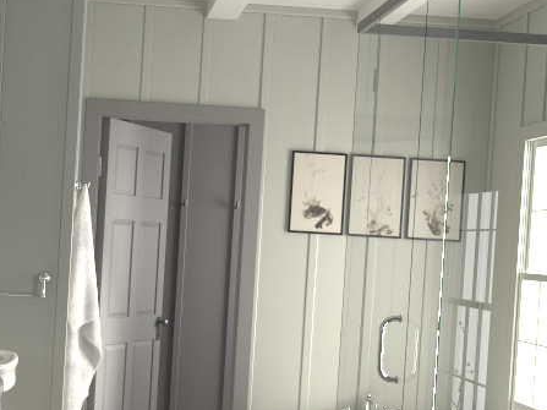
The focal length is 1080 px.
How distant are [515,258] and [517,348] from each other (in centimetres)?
27

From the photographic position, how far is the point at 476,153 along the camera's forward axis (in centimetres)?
336

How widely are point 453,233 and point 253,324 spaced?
9.58 ft

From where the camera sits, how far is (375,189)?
4.14 m

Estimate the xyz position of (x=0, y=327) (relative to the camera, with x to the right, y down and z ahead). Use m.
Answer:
(-1.26, 0.57, 4.89)

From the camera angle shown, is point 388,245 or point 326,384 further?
point 326,384

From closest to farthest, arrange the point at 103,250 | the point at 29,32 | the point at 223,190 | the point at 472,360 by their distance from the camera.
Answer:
1. the point at 472,360
2. the point at 29,32
3. the point at 103,250
4. the point at 223,190

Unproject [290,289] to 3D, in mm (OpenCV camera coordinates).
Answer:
(94, 479, 6176)

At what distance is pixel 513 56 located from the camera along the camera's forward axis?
3.39 m

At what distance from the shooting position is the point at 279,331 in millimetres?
6158

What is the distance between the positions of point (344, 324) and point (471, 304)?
3.84ft

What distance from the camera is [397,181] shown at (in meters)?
3.87

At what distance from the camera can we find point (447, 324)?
333 centimetres

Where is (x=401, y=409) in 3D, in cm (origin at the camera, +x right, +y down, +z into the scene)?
(42, 67, 362)

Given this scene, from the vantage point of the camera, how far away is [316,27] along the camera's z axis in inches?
246

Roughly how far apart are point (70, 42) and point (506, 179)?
7.85ft

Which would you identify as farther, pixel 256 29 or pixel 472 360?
pixel 256 29

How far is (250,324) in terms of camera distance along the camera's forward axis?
6.11 m

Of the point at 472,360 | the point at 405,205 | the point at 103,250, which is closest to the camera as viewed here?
the point at 472,360

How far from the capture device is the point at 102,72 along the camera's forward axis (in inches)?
237

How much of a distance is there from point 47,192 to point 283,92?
176cm

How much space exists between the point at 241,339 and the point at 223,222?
1499 mm
